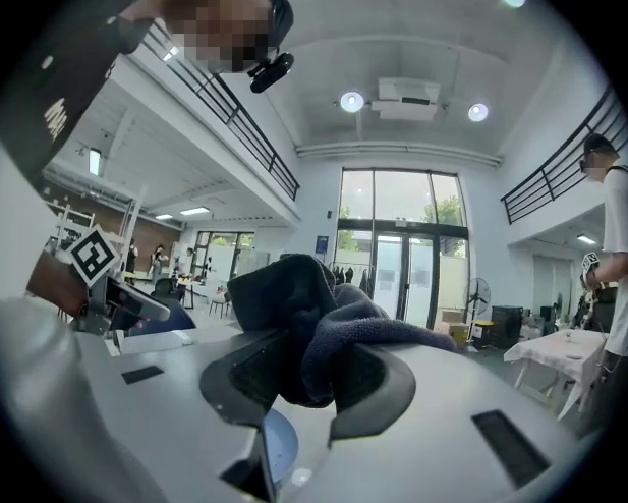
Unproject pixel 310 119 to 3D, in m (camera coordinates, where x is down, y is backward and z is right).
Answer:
(-3.889, -3.697, -0.074)

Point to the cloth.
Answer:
(311, 320)

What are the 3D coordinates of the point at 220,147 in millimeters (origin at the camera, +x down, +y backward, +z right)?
(-1322, -1531, -1179)

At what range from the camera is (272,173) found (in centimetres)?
303.4

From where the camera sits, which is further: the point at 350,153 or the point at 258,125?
the point at 350,153

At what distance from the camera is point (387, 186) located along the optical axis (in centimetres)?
370.2

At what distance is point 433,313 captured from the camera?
112.37 inches

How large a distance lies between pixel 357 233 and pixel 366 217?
19.10 inches

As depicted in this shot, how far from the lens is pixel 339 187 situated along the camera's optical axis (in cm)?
387.3

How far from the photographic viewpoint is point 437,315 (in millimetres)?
2743

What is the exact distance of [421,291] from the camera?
3061 millimetres

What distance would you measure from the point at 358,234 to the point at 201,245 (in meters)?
5.62

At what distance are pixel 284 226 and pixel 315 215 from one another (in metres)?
0.87

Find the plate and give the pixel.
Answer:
(279, 447)

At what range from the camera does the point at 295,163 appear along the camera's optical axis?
406.6cm

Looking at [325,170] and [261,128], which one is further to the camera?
[325,170]

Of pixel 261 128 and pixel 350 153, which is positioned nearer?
pixel 261 128

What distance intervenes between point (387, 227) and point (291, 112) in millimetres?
3796

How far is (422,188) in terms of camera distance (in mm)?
3439
